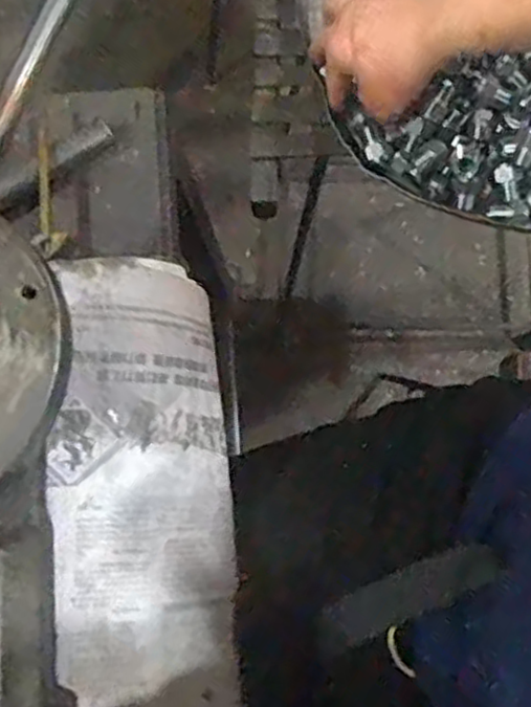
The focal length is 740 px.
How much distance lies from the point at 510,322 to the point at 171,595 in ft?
3.122

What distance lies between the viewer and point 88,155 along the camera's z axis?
0.570m

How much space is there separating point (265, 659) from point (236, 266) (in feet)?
2.829

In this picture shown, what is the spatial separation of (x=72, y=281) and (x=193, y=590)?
0.750 ft

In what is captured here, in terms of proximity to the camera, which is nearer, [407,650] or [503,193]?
[407,650]

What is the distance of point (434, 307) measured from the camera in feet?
4.257

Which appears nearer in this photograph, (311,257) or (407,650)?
(407,650)

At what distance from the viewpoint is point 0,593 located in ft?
1.340

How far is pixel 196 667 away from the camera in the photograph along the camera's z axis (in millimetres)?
524

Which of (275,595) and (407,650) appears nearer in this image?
(407,650)

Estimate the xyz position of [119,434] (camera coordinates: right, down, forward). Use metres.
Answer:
(-0.097, 0.053, 0.519)

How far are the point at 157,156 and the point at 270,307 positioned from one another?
67.0 centimetres

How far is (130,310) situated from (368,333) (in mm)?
792

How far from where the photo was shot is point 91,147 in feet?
1.852

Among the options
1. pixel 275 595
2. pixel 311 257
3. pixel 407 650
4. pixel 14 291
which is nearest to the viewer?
pixel 14 291

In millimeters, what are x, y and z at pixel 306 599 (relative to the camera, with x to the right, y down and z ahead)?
(31, 177, 552)

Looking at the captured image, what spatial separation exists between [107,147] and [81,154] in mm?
20

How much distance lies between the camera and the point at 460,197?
0.564 metres

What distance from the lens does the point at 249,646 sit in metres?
0.542

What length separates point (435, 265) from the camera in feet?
4.275

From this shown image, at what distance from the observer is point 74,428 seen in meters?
0.515

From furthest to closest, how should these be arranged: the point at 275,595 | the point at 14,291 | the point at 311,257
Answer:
1. the point at 311,257
2. the point at 275,595
3. the point at 14,291

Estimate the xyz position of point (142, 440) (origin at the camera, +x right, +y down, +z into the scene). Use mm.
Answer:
(-83, 58, 526)
